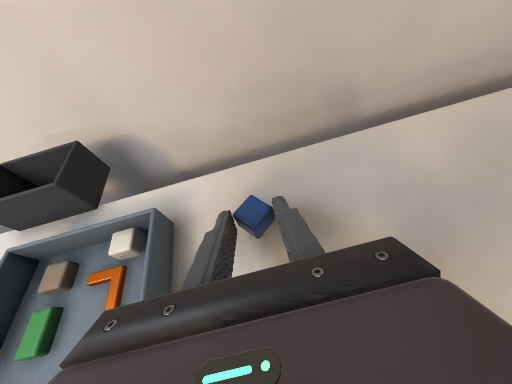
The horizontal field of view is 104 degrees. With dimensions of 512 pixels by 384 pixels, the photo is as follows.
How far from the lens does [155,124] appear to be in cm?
35.3

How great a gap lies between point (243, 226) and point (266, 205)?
29 mm

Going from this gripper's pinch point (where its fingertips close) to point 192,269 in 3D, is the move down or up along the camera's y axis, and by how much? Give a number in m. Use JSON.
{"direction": "down", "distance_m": 0.019}

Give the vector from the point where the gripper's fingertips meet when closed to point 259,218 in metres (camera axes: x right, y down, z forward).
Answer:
(0.005, 0.001, -0.012)

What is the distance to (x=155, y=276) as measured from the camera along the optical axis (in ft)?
0.579

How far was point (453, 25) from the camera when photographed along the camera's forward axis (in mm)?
318

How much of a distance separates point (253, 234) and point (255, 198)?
0.107 feet

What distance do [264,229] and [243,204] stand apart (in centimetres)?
3.0

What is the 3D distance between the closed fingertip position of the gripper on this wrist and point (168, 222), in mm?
104

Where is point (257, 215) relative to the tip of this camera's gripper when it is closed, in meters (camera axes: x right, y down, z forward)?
(0.003, -0.001, -0.010)

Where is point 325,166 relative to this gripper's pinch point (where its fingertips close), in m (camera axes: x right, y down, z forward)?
(0.086, -0.052, 0.058)

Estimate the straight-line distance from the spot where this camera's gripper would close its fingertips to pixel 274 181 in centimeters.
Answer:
7.3

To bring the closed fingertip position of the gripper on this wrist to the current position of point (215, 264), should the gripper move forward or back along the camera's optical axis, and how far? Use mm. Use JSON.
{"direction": "back", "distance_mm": 79}

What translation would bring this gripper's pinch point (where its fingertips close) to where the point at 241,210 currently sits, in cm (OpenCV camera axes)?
(-1.1, -0.5, -0.4)

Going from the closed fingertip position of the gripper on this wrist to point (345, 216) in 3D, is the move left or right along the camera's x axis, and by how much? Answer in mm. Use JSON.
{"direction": "right", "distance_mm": 92}

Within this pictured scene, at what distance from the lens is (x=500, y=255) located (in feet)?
0.525

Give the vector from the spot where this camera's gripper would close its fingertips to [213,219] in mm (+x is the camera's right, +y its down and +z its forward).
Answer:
(-47, 10, 47)

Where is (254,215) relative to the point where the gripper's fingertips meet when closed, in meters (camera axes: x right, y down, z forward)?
(0.000, -0.001, -0.009)

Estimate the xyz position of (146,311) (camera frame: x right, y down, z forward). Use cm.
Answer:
(-3.8, 4.1, 6.9)

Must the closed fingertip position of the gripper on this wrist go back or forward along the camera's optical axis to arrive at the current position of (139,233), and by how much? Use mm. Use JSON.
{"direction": "forward", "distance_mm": 35}
